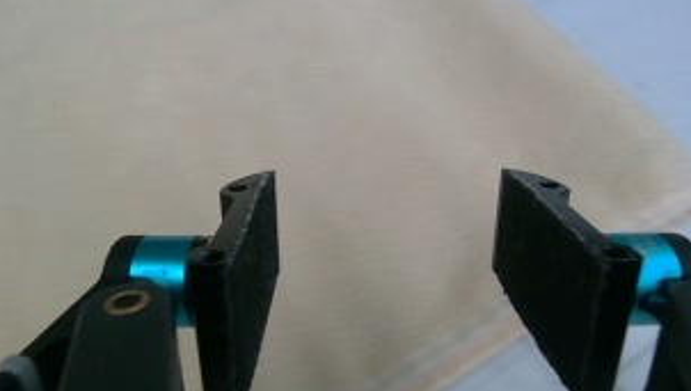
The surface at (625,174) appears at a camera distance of 18.2 centimeters.
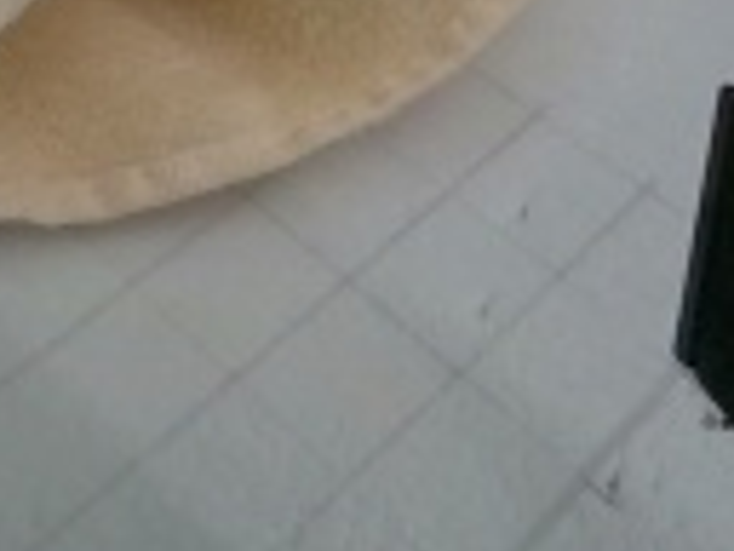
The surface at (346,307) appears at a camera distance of 18.1 centimeters.
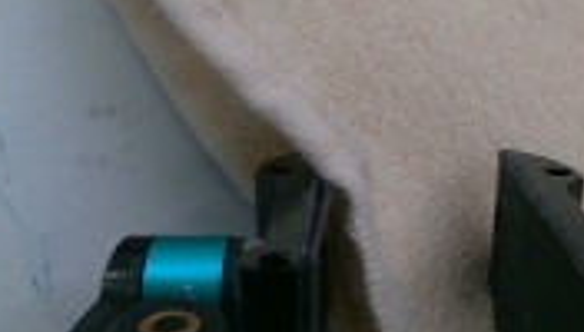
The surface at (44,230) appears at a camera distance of 11.0 centimeters.
